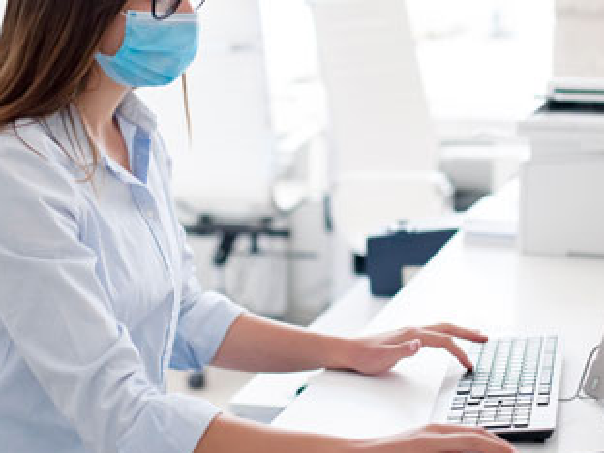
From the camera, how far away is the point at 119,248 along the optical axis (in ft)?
4.81

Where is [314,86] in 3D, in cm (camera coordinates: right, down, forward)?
(5, -54, 467)

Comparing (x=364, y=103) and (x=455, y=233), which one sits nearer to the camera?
(x=455, y=233)

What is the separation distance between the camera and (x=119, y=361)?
1.32 m

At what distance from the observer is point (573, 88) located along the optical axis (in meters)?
2.31

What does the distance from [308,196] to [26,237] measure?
109 inches

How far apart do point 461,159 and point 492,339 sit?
2.40 m

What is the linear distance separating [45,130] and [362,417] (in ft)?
1.70

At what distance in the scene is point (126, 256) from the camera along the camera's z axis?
1.48m

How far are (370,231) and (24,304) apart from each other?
8.01ft

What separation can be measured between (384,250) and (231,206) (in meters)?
1.65

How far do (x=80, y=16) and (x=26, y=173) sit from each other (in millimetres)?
210

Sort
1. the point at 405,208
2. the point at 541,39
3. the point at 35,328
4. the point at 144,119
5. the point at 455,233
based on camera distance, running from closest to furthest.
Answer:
1. the point at 35,328
2. the point at 144,119
3. the point at 455,233
4. the point at 405,208
5. the point at 541,39

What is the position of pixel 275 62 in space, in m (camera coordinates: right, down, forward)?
(-0.10, -0.61, 4.50)

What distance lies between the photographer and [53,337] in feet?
4.34

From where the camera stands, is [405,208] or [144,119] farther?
[405,208]

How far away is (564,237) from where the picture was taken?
7.31 feet

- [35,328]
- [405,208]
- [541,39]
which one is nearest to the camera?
[35,328]

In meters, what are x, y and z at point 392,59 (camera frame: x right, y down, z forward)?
(0.29, -0.54, 3.85)

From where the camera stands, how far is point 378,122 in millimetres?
3833

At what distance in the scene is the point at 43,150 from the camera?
1.40 metres

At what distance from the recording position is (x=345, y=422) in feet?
4.85

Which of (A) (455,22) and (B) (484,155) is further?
(A) (455,22)
